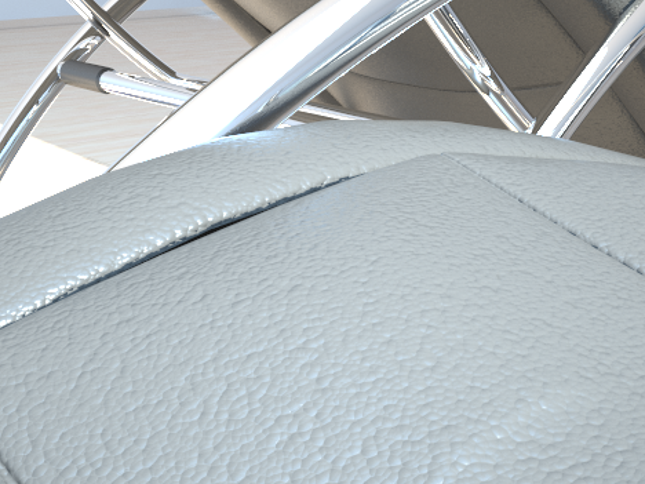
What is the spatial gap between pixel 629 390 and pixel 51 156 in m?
2.87

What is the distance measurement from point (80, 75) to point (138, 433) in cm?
123

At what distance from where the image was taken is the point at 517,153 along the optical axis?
48 centimetres

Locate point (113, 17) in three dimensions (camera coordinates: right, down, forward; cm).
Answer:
(-26, -28, 155)

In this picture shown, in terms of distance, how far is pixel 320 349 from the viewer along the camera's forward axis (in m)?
0.30

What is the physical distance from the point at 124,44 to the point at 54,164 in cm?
151

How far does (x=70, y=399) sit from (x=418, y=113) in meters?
1.17

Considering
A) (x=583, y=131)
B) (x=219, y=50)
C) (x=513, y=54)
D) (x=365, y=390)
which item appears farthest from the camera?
(x=219, y=50)

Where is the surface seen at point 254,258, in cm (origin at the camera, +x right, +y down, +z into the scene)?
(-2, 0, 34)

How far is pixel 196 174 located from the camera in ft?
1.35

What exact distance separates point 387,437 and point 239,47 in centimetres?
493

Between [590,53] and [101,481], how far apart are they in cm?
79

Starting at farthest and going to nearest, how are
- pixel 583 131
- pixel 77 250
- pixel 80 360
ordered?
pixel 583 131 → pixel 77 250 → pixel 80 360

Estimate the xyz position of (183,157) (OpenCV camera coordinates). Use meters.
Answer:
(-0.05, -0.03, 0.43)

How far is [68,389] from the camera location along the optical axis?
1.01 feet

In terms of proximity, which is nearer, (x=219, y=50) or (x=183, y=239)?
(x=183, y=239)

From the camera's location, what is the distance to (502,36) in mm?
1166

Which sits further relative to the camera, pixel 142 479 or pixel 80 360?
pixel 80 360

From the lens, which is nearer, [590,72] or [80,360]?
[80,360]

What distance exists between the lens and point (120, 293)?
343 millimetres

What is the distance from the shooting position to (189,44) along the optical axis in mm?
5213

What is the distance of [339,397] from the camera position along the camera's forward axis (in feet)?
0.94

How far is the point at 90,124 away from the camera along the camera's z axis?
136 inches
